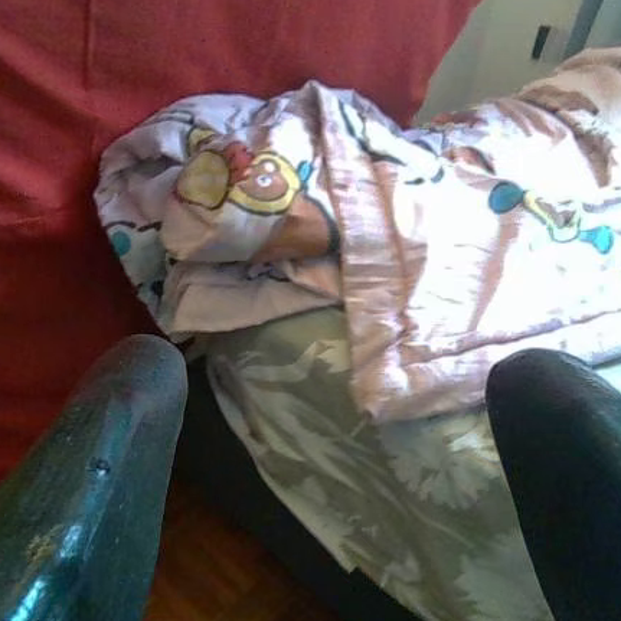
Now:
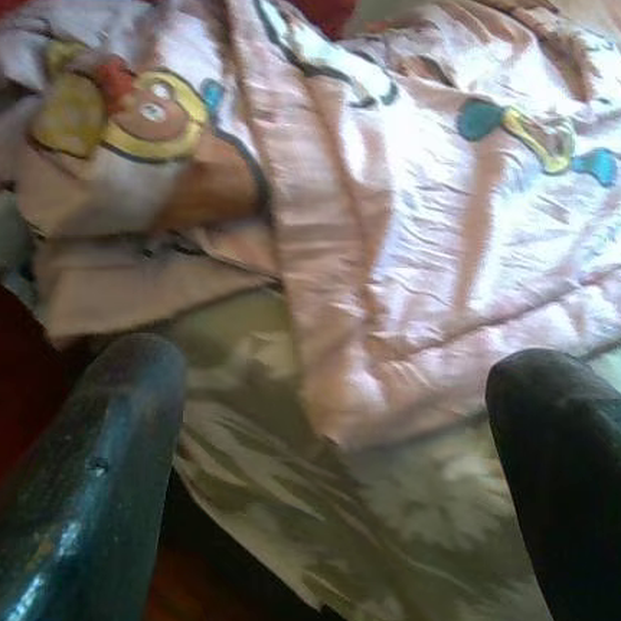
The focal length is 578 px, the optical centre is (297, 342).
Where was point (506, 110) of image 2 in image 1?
[527, 192]
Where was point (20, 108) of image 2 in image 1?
[168, 173]
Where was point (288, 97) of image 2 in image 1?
[359, 175]
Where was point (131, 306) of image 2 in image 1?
[233, 314]
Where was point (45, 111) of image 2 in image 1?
[186, 176]
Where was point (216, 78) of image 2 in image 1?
[308, 159]
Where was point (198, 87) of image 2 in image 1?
[295, 165]
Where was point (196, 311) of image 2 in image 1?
[279, 322]
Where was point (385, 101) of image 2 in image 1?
[433, 181]
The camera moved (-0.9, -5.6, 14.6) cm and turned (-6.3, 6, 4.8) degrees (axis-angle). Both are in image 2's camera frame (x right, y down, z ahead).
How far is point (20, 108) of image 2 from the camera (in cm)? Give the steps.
Same point in image 1: (168, 173)
Lens distortion: small
Corrected for the turn = (168, 173) rotated by (6.3, -6, -4.8) degrees = (79, 110)
Parallax in x = 79 - 20 = 59 px
Pixels from centre = 79 - 297 = -218 px
Depth = (focal length * move right - pixels from centre * move ahead) / parallax = (578 * (-0.9) - (-218) * 14.6) / 59 = (-520.2 - (-3182.8)) / 59 = 2662.6 / 59 = 45.1 cm
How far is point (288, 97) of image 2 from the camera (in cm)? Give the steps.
Same point in image 1: (359, 175)
Lens distortion: small
Corrected for the turn = (359, 175) rotated by (6.3, -6, -4.8) degrees = (282, 102)
Parallax in x = 282 - 288 = -6 px, too small to triangulate
Depth: about 43.6 cm
